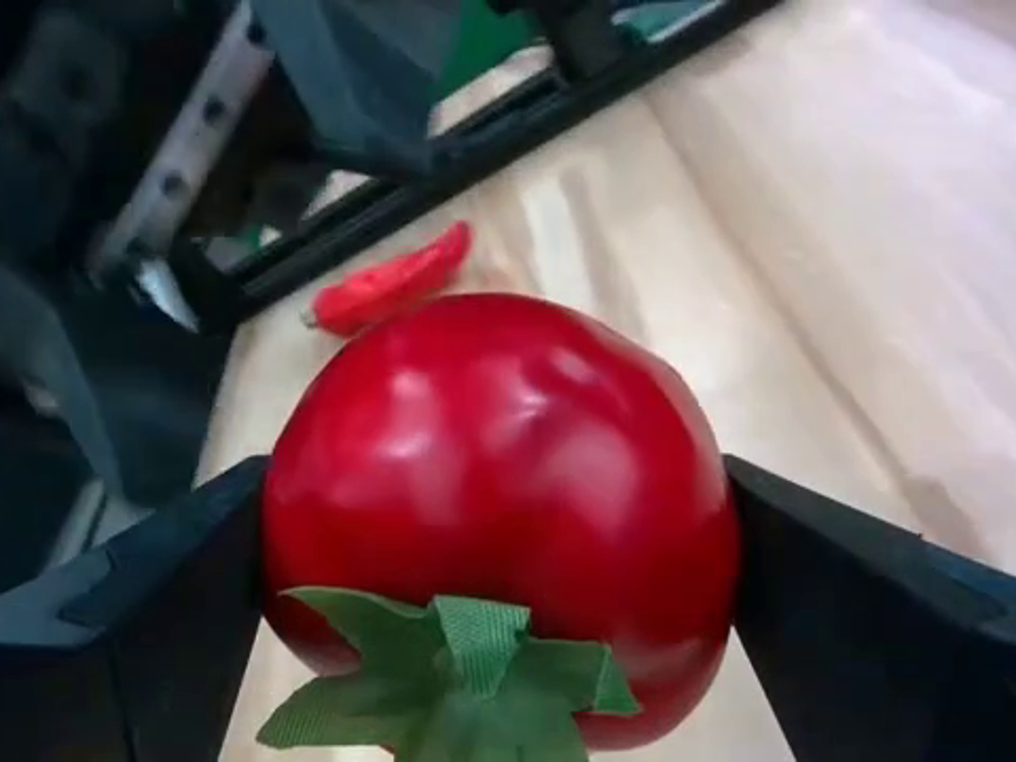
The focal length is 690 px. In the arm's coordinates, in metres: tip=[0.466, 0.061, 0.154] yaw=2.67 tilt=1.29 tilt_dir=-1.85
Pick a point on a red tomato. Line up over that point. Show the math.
Red tomato: at (498, 462)
Spot straight below the gripper: (509, 493)
Error right in the picture ≈ 0.011 m
Error up in the picture ≈ -0.020 m, ignoring height (the point only appears above the landing spot because of the viewpoint)
Picture right, in the arm's axes = (cos(yaw), sin(yaw)) = (cos(2.67), sin(2.67)) = (-0.891, 0.454)
Picture up, in the arm's axes = (-sin(yaw), cos(yaw)) = (-0.454, -0.891)
Move = error right × picture right + error up × picture up = 0.011 × (-0.891, 0.454) + (-0.020) × (-0.454, -0.891) = (-0.001, 0.023) m
Goal = tip + move = (0.466, 0.061) + (-0.001, 0.023) = (0.465, 0.084) m
Length of the move = √((-0.001)² + 0.023²) = 0.023 m
Lined up before moving (within 0.02 m)? 0.023 ≥ 0.02, so no
